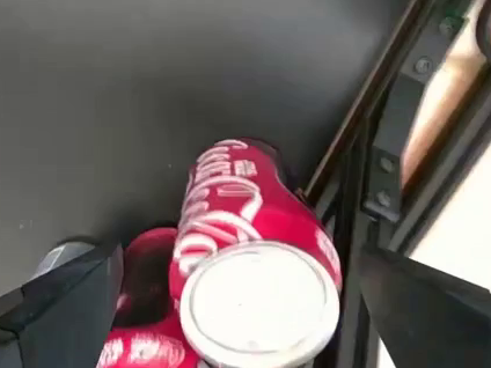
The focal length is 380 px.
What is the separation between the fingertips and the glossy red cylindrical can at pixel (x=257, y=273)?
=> 2.3 cm
